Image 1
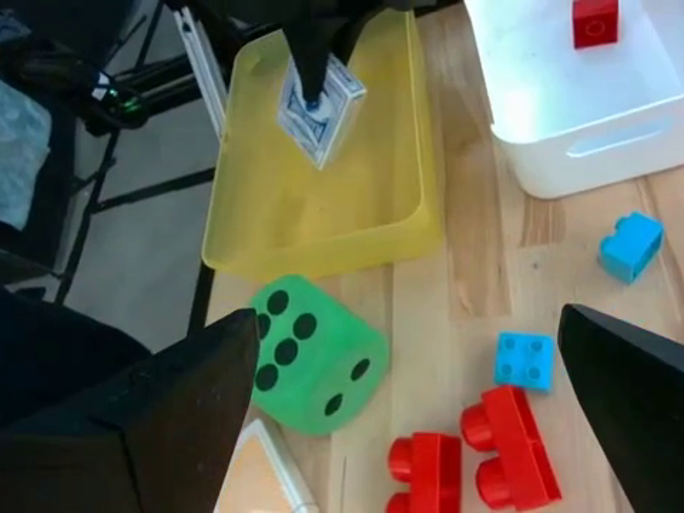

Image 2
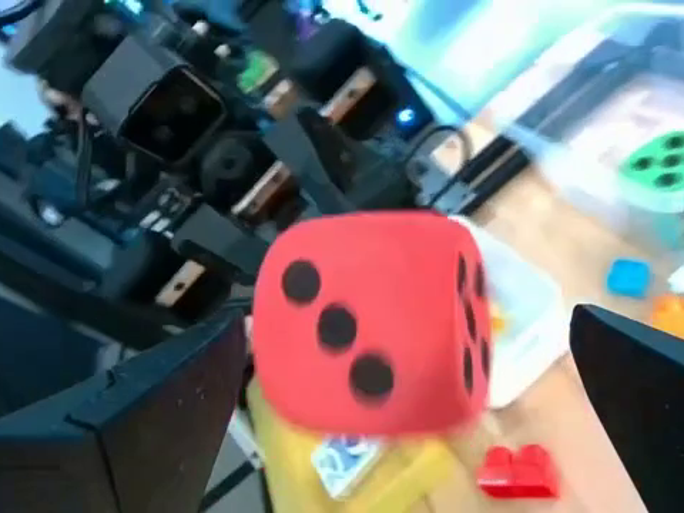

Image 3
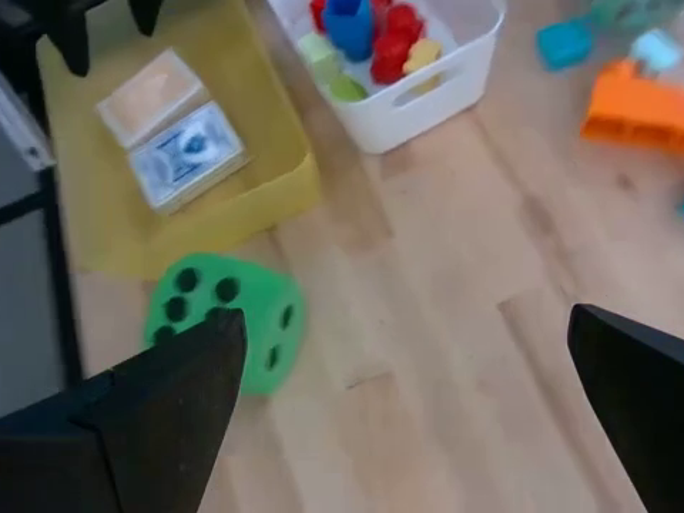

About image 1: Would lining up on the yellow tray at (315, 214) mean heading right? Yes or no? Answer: No
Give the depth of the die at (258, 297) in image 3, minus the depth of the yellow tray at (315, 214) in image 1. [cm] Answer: -13.6 centimeters
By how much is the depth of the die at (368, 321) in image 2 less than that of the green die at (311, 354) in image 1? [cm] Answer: 12.2 centimeters
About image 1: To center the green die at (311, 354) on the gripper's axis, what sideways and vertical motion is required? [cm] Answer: Left 4.9 centimeters and down 9.7 centimeters
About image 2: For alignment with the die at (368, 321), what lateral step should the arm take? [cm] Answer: Left 1.3 centimeters
